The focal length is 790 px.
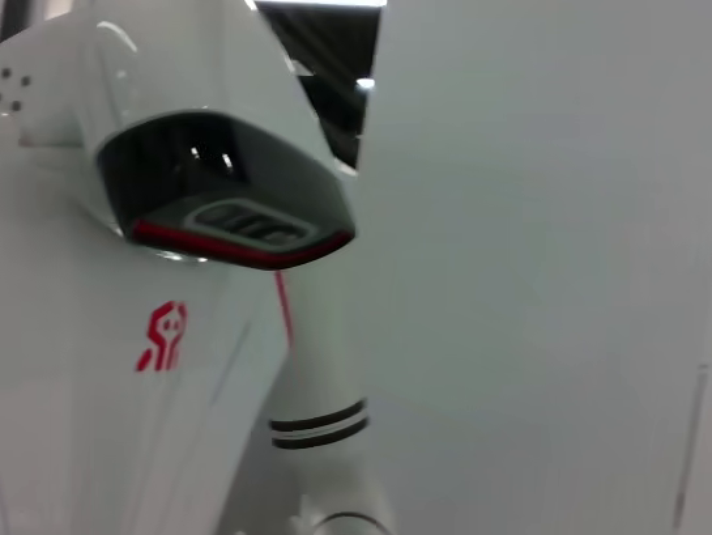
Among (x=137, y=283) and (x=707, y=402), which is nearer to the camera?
(x=137, y=283)

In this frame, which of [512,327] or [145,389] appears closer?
[145,389]

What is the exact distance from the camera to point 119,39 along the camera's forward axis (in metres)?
0.25

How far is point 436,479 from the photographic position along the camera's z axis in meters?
0.84

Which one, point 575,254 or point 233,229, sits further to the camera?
point 575,254

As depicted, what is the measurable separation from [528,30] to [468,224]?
0.21m

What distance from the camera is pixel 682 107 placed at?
78.5cm

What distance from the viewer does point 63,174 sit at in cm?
26.9

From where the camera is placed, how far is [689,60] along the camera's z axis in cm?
78.5

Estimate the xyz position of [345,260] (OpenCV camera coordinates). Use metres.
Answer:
(-0.012, -0.007, 0.877)

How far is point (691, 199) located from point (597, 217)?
0.291ft

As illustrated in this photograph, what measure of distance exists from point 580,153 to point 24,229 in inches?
25.94

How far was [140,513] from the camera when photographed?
332mm

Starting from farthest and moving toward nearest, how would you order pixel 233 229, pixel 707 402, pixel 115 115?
pixel 707 402 > pixel 233 229 > pixel 115 115

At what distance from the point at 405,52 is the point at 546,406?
1.328ft

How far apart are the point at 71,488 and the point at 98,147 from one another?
12.3cm

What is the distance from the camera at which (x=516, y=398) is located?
818 mm

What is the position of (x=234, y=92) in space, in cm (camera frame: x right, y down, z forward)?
(-4.0, -5.8, 26.4)

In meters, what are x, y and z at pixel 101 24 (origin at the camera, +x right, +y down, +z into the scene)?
(-0.080, -0.076, 0.253)

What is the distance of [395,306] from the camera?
85.9 cm

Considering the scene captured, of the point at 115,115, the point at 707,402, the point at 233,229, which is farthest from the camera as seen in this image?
the point at 707,402

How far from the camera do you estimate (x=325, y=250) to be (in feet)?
1.17

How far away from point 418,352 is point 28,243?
24.79 inches
